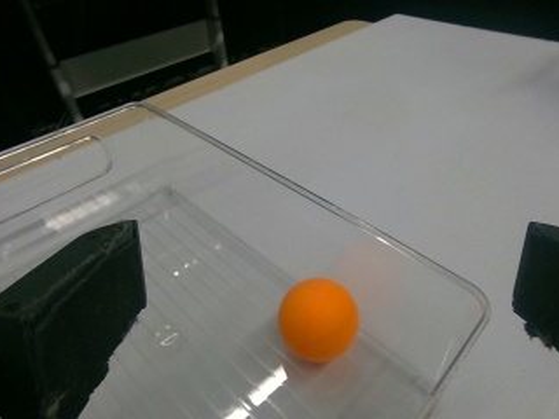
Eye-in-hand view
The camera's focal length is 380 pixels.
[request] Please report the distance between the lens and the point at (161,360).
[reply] 21.0 cm
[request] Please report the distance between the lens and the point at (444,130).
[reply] 37.2 cm
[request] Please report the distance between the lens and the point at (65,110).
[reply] 161.8 cm
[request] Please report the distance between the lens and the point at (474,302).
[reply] 13.4 cm
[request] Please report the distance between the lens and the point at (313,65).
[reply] 51.4 cm
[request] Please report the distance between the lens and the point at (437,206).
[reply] 28.9 cm
